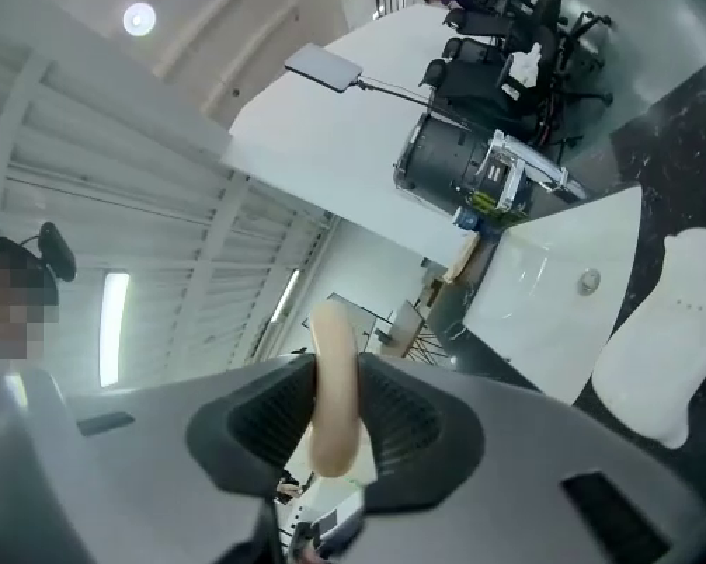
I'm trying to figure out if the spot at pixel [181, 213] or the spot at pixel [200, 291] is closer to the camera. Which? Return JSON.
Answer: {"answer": "spot at pixel [181, 213]"}
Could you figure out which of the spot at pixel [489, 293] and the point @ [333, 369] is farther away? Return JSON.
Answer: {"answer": "spot at pixel [489, 293]"}
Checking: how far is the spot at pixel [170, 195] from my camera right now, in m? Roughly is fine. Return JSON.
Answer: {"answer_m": 1.5}
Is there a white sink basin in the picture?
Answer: Yes, there is.
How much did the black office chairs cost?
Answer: The photo can't tell me that.
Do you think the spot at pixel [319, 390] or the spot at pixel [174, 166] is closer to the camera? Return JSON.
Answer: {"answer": "spot at pixel [319, 390]"}
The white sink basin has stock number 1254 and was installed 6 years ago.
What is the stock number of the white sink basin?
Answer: 1254
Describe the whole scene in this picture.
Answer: A tilted wide-angle view shows a large indoor room with a white ribbed ceiling and bright lights. A gripper with dark fingers holds a pale, elongated, rounded object in the foreground. Beyond it are a white sink set in a dark counter, a black cylindrical container, a white table and black office chairs.
